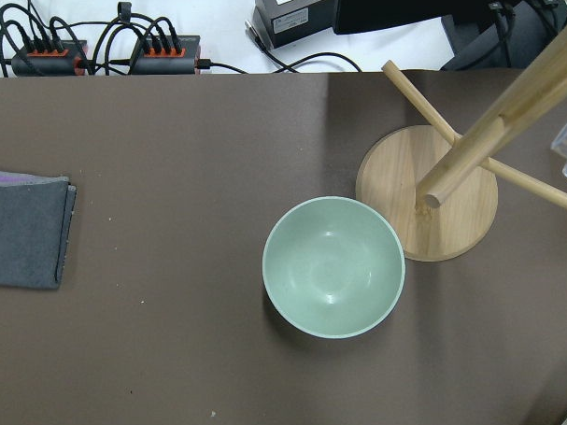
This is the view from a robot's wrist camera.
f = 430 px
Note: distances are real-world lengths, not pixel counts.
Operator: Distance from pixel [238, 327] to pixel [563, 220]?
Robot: 14.4 inches.
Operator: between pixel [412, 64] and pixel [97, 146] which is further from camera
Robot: Pixel [412, 64].
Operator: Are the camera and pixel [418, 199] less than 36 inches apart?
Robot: Yes.
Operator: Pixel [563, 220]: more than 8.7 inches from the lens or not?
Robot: Yes.
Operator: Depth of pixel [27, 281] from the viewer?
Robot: 18.5 inches.
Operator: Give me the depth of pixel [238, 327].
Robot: 18.1 inches.
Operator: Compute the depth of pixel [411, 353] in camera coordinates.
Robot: 17.5 inches.
